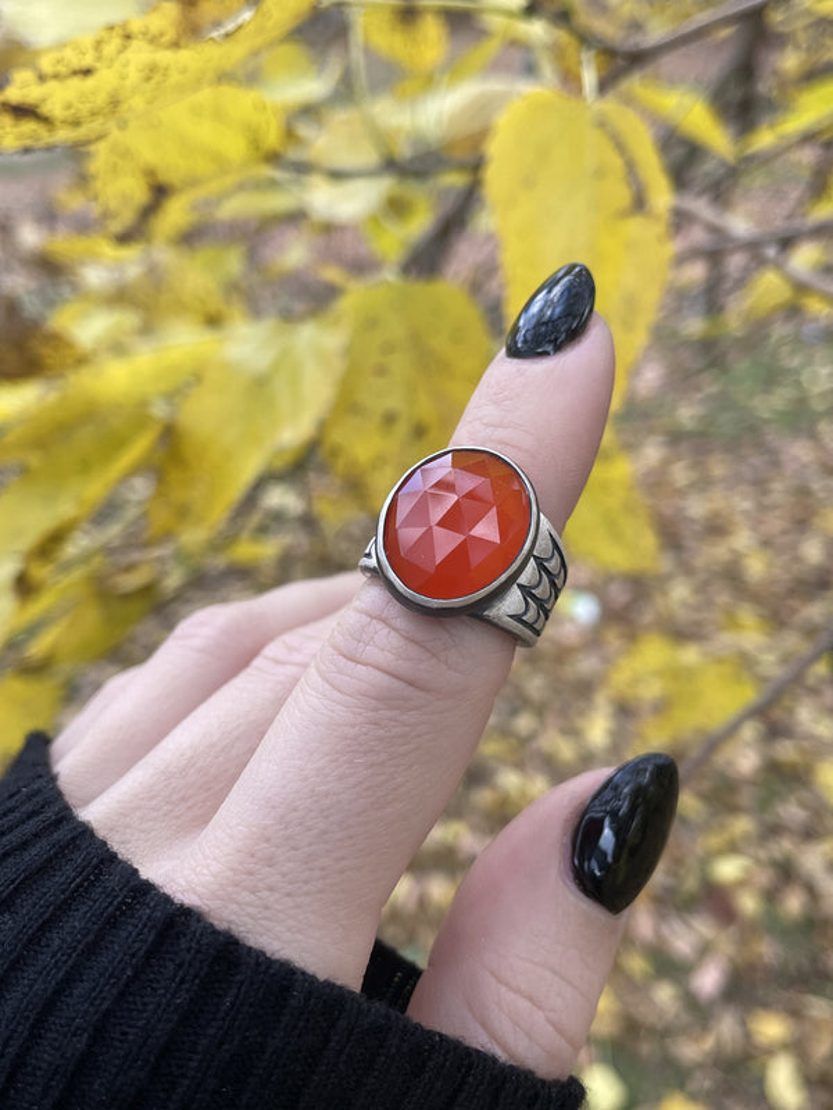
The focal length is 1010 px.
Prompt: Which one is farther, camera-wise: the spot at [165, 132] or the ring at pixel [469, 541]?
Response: I'd go with the spot at [165, 132].

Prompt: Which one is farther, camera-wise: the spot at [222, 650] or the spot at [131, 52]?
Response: I'd go with the spot at [222, 650].

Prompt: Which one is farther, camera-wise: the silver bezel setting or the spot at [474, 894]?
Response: I'd go with the spot at [474, 894].

